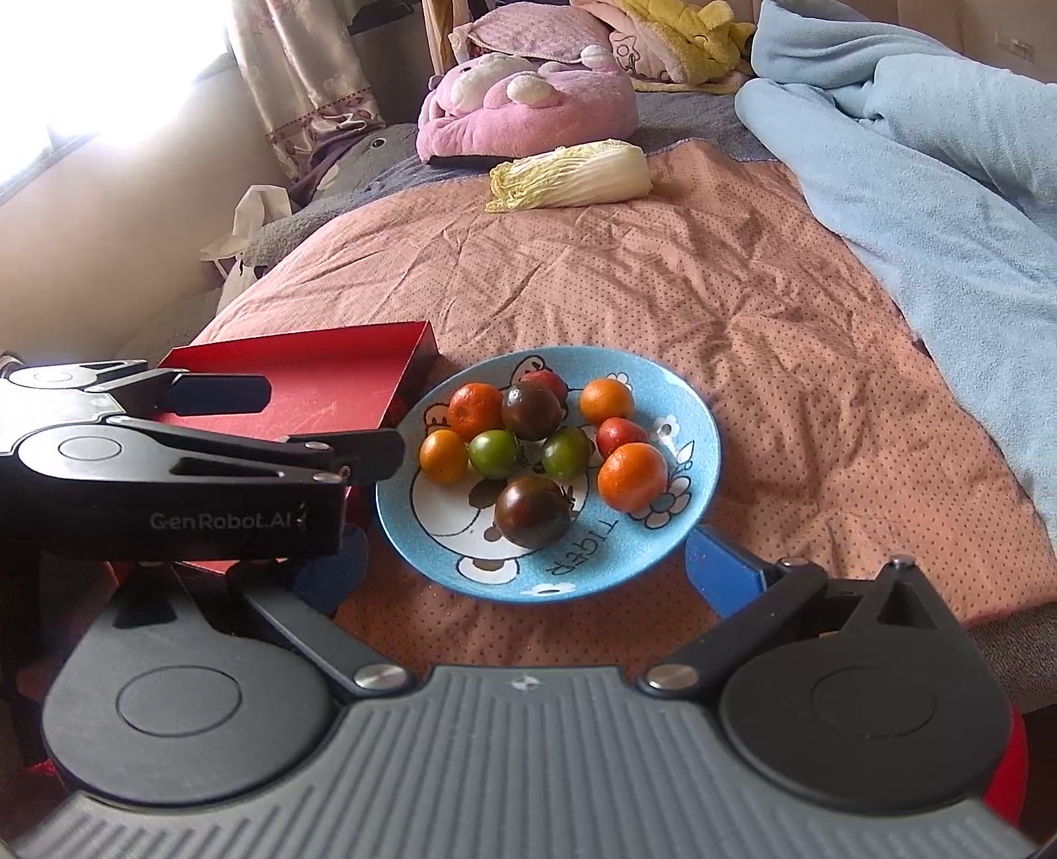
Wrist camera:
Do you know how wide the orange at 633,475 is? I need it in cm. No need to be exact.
~4 cm
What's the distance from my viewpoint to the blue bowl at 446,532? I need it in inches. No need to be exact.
~11 in
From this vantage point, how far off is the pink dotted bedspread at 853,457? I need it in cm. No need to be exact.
~26 cm
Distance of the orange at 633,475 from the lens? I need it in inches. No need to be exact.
~10 in
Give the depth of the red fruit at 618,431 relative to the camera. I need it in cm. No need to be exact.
~29 cm
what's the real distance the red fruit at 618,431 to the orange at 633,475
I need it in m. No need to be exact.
~0.04 m
